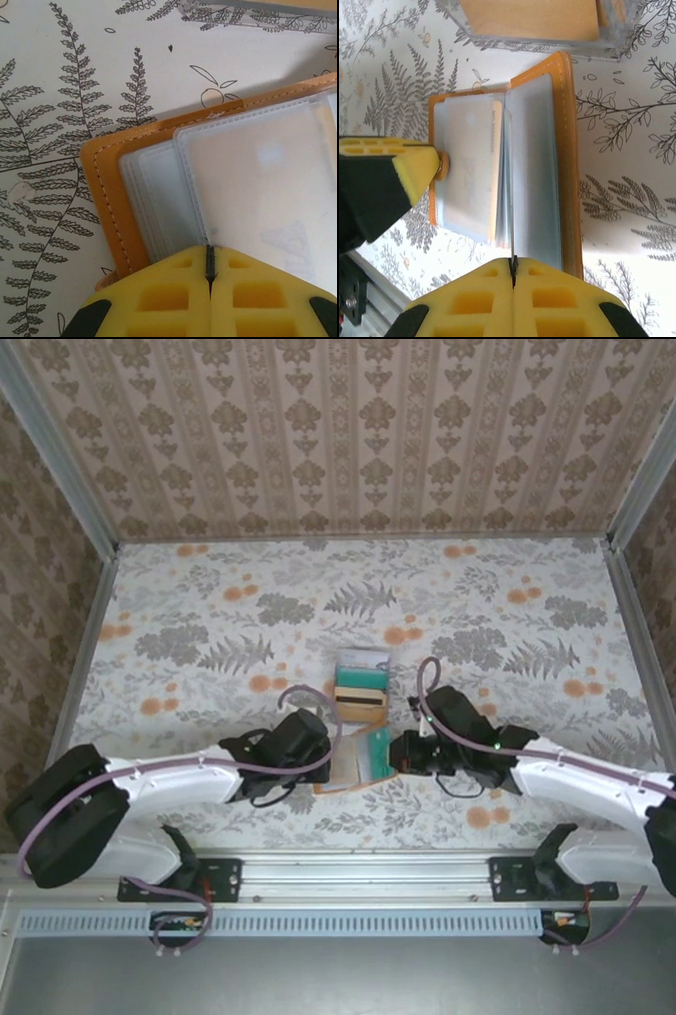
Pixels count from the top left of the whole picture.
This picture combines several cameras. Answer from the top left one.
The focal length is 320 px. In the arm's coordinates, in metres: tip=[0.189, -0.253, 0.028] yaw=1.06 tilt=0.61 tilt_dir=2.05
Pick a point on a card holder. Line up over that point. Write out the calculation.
Card holder: pixel (107, 197)
Spot straight below the gripper: (191, 250)
Gap right in the image ≈ -0.029 m
Gap up in the image ≈ 0.021 m
Image right, in the arm's axes = (cos(yaw), sin(yaw)) = (cos(1.06), sin(1.06)) = (0.489, 0.872)
Image up, in the arm's axes = (-sin(yaw), cos(yaw)) = (-0.872, 0.489)
Move = gap right * image right + gap up * image up = -0.029 * (0.489, 0.872) + 0.021 * (-0.872, 0.489) = (-0.032, -0.015) m
Goal = tip + move = (0.189, -0.253) + (-0.032, -0.015) = (0.157, -0.268) m
Distance to move = sqrt((-0.032)^2 + (-0.015)^2) = 0.035 m
Lined up before the move (within 0.02 m)? 0.035 >= 0.02, so no
